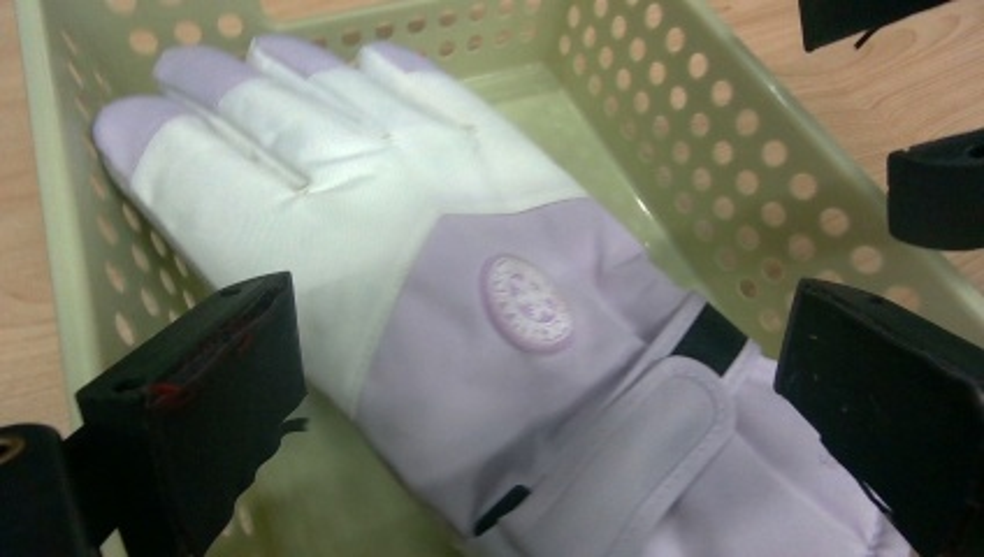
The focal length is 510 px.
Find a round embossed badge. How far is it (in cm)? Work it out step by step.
Position in the image: (527, 302)
Endpoints: (486, 268), (560, 341)
Apparent size = sqrt((560 - 486)^2 + (341 - 268)^2) = 104 px
Physical size: about 2.8 cm
Depth = focal length * physical size / apparent size = 510 * 2.8 / 104 = 13.7 cm
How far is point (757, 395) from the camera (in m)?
0.140
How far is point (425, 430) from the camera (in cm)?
11.9
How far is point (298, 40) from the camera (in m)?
0.178
